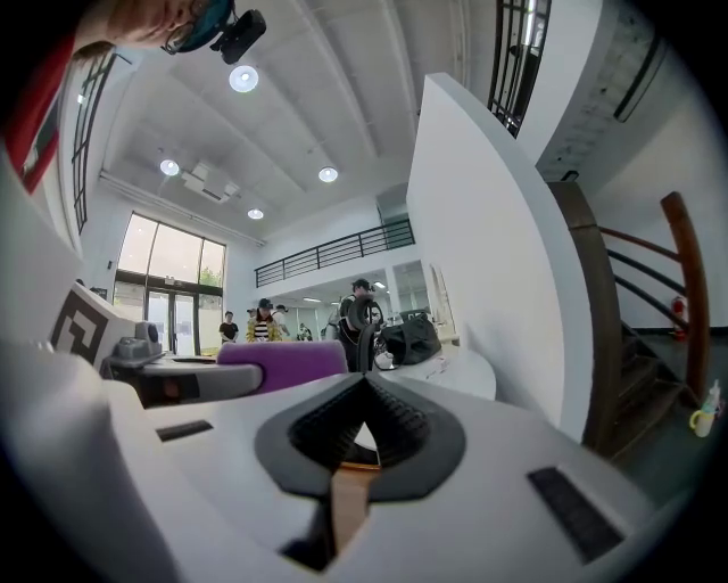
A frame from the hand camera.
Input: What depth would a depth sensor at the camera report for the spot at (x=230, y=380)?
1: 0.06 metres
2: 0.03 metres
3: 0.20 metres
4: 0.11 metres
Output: 4
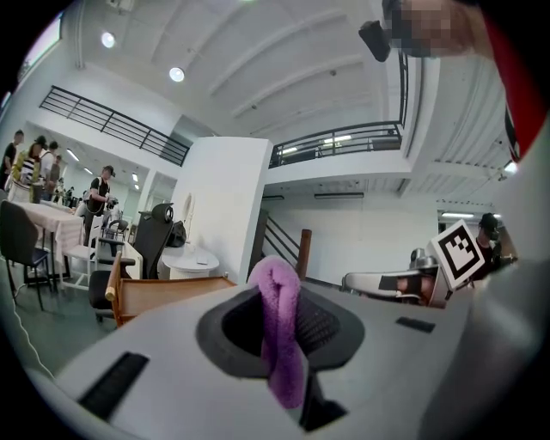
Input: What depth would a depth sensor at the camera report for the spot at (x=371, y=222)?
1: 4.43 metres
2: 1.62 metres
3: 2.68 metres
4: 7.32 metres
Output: 3
